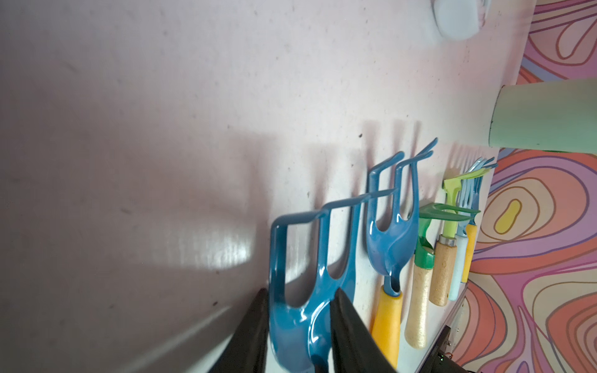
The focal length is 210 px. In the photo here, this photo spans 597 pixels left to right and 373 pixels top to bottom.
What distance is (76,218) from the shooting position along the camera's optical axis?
5.1cm

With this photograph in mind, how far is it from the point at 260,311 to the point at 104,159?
6.6cm

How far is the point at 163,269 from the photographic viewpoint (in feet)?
0.22

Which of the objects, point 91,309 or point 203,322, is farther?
point 203,322

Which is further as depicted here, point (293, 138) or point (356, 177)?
point (356, 177)

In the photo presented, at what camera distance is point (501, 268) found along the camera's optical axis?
56.8cm

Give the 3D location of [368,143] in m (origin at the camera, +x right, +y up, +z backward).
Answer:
(0.042, 0.023, -0.126)

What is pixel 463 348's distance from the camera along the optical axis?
64.8cm

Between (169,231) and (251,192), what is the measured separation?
1.15 inches

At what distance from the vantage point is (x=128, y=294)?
0.06 meters

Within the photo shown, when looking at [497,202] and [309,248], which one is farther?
[497,202]

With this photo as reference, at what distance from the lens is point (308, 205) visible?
0.339 feet

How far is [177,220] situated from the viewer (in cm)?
6.6

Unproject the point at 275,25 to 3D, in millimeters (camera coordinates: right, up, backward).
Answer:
(-8, 52, -72)

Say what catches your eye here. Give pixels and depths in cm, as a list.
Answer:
- hand rake (292,320): 10.5 cm
- pale green cup (545,117): 32.8 cm

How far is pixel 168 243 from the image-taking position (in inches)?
2.59

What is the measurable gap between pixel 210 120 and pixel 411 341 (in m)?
0.29

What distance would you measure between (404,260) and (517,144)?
385 millimetres
